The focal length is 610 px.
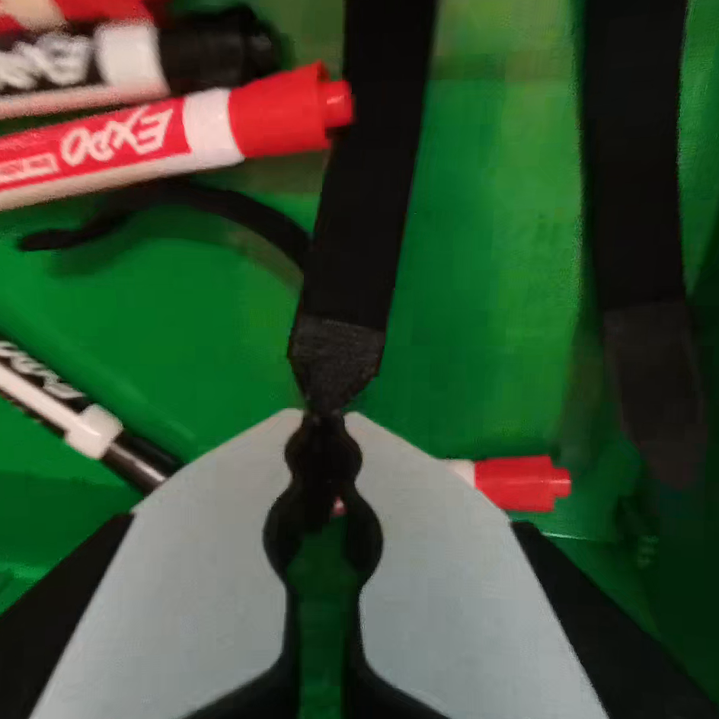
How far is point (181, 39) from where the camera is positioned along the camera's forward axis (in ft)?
0.525

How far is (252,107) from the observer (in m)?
0.146

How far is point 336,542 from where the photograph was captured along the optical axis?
0.654 feet

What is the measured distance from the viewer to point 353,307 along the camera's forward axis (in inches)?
5.48

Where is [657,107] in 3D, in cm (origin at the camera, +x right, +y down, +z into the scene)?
(6.9, -5.7, 16.1)

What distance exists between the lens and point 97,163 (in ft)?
0.517

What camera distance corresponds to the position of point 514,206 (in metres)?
0.177

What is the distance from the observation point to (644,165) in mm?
165

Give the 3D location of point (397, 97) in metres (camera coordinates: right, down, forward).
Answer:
(0.008, -0.057, 0.150)

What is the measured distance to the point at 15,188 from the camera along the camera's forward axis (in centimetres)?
16.4

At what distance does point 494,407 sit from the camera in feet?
0.648
